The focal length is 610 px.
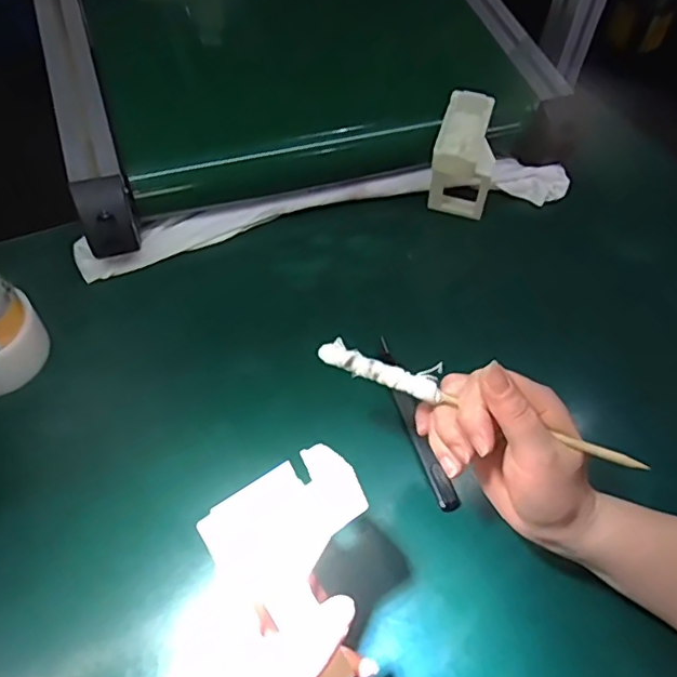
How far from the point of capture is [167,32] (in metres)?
0.638

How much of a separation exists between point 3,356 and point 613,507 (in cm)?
44.0

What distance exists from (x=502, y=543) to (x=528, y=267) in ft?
1.511

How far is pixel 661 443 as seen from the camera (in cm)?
79.8

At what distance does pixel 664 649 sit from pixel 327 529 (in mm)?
237

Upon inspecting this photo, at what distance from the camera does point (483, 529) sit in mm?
426

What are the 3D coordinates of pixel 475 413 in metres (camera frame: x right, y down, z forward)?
(0.076, 0.042, 0.335)

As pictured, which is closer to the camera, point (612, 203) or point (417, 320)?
point (417, 320)

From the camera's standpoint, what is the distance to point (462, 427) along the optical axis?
1.133ft

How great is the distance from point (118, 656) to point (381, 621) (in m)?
0.165

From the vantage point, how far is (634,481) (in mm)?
847

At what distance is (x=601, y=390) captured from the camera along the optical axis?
82.5 cm

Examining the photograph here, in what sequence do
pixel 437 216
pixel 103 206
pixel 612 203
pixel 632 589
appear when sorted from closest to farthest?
pixel 632 589
pixel 103 206
pixel 437 216
pixel 612 203

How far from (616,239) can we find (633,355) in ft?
0.504

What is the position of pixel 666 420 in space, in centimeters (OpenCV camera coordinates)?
(42.7, 10.6, 77.8)

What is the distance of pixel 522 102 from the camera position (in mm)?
613

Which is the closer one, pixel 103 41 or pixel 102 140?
pixel 102 140

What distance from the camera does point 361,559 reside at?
415 millimetres

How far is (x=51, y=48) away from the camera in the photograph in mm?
575

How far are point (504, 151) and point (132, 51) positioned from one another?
0.396 m

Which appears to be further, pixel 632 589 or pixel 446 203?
pixel 446 203

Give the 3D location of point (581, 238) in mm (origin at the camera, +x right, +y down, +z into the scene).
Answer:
(299, -123, 739)

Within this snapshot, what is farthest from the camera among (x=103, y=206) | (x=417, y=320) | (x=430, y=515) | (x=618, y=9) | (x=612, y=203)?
(x=618, y=9)
